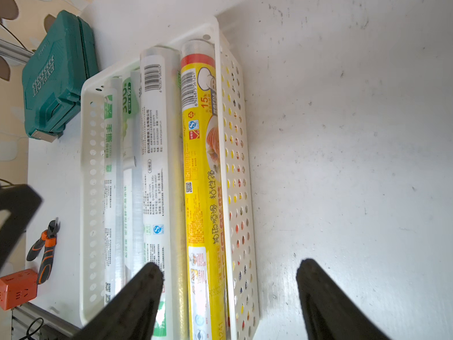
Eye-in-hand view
Query: Do I correct left or right to get aligned with the white perforated basket located at <239, 250>?
Result: Compared with the jaws, the white perforated basket located at <239, 250> is off to the right.
Query: The white plastic wrap roll located at <164, 239>: still ahead of the fingertips after they advance 160 millimetres in the direction they face? Yes or no?
Result: no
Query: tcp to the white perforated basket located at <239, 250> along the approach axis, how far
Result: Looking down the gripper's axis, the fingertips are behind the white perforated basket located at <239, 250> by 78 millimetres.
Query: Estimate the left/right move needed to align the gripper with the white plastic wrap roll located at <164, 239>.
Result: Seen from the wrist camera, the white plastic wrap roll located at <164, 239> is offset from the fingertips by 63 millimetres left.
